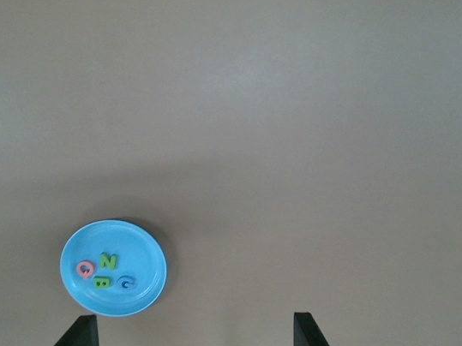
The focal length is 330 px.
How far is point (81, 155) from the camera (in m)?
0.59
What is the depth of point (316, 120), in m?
0.59
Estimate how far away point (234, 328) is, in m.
0.69
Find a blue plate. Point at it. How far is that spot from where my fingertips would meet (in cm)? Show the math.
Where the fingertips would meet: pixel (196, 319), depth ≈ 16.4 cm
Blue plate: pixel (129, 300), depth ≈ 65.8 cm
Forward = object depth - fingertip depth = 65.8 - 16.4 = 49.4 cm
Right of the fingertips ≈ -16.4 cm
Down from the fingertips ≈ 14.3 cm
Total distance = sqrt(forward^2 + right^2 + down^2) = sqrt(49.4^2 + (-16.4)^2 + 14.3^2) = 54.0 cm
